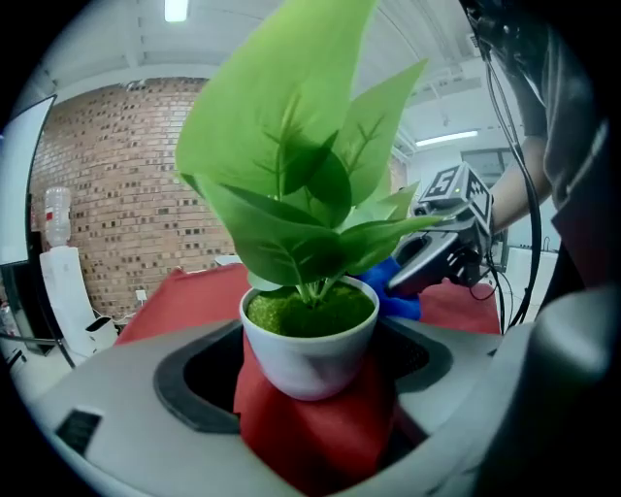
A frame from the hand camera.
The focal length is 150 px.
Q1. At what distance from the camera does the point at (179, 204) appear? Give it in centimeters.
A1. around 108.4 centimeters

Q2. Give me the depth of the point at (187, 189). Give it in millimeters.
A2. around 1114 millimeters

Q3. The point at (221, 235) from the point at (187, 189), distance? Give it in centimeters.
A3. around 56.2 centimeters

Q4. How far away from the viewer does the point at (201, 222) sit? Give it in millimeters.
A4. around 1223 millimeters

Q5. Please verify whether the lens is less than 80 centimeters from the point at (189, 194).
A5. no

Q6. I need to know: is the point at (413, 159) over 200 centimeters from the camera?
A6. yes

